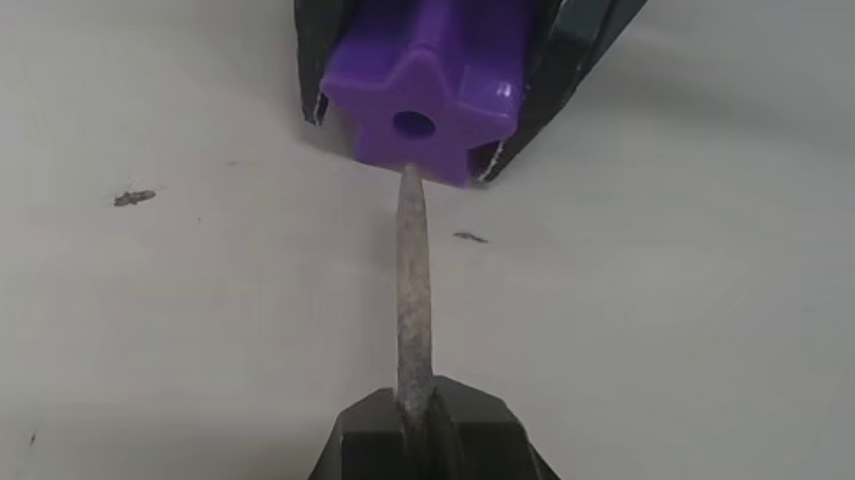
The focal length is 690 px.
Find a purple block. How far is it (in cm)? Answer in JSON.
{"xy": [424, 69], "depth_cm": 10.5}
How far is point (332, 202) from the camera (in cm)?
12.9
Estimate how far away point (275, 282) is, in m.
0.123
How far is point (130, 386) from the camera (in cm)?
11.5
